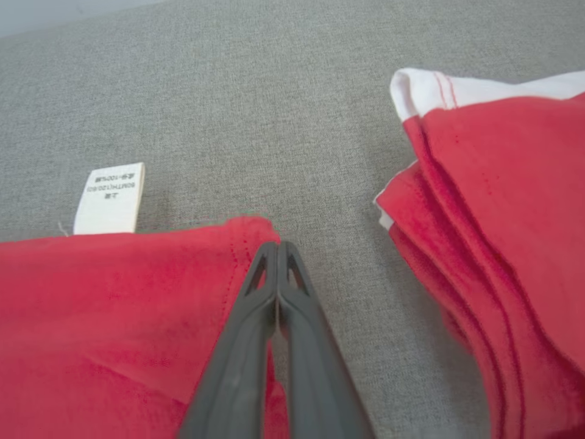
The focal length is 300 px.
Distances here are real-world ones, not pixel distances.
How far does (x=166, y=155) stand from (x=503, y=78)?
0.701ft

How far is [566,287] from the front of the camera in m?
0.083

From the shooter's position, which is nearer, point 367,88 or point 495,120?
point 495,120

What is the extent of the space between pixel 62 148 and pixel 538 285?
0.767 ft

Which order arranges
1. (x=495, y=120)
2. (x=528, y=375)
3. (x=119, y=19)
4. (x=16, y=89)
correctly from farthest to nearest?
(x=119, y=19) → (x=16, y=89) → (x=495, y=120) → (x=528, y=375)

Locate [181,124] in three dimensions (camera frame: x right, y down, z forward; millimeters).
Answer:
(-66, -57, 177)

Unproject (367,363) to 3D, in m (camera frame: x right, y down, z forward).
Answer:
(0.032, 0.062, 0.130)

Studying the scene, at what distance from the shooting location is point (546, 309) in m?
0.080

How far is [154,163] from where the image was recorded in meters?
0.166

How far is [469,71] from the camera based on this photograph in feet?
0.627

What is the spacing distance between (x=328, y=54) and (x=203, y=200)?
0.424ft

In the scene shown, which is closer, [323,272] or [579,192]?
[579,192]

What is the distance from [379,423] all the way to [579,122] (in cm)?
14.2

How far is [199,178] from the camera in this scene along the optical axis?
0.162 meters

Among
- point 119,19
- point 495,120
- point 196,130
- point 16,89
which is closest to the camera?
point 495,120

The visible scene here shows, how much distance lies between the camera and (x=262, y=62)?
19.7 centimetres

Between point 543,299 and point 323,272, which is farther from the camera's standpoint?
point 323,272

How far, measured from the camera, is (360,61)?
194mm

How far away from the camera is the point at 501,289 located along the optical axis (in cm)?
8.3

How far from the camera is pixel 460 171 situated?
0.310 feet

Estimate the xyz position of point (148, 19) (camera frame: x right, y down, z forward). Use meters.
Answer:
(-0.113, -0.158, 0.227)

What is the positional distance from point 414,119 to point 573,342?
0.079 m

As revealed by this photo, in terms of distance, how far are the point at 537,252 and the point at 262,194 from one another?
114 mm
